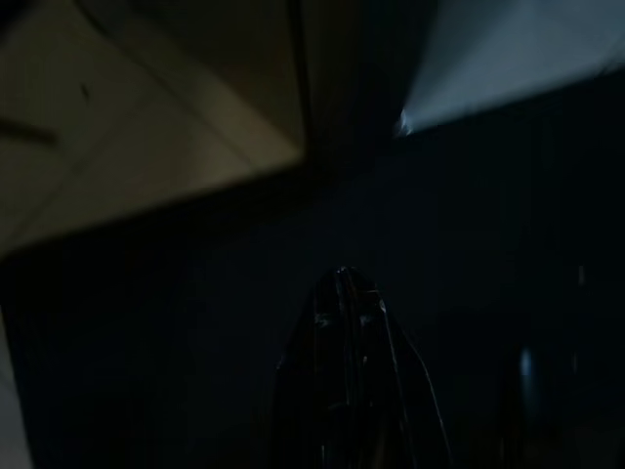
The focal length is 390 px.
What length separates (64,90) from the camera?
884 mm

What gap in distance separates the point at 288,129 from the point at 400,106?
0.240 metres

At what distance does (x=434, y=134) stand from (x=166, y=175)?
1.880ft

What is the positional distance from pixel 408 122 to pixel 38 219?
844 millimetres

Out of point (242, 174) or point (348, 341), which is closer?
point (348, 341)

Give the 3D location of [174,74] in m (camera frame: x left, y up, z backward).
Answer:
(0.313, 0.354, -0.859)

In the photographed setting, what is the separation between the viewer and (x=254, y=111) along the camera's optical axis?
833 millimetres

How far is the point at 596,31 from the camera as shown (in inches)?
31.61

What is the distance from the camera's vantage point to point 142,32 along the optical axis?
879 millimetres

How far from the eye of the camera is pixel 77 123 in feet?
2.888

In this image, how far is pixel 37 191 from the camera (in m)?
0.873

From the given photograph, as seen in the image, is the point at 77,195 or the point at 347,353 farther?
the point at 77,195

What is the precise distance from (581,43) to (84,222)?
112.2cm

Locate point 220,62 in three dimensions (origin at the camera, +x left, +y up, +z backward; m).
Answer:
(0.209, 0.378, -0.852)

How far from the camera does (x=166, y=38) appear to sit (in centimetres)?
87.0

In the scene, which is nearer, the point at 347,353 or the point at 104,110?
the point at 347,353

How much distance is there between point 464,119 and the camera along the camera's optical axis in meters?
0.806

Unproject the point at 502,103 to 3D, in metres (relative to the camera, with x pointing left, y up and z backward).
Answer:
(-0.389, 0.272, -0.806)

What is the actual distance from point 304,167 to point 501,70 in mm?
458

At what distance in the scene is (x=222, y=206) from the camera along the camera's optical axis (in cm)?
82.4

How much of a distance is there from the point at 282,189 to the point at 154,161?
0.950 ft
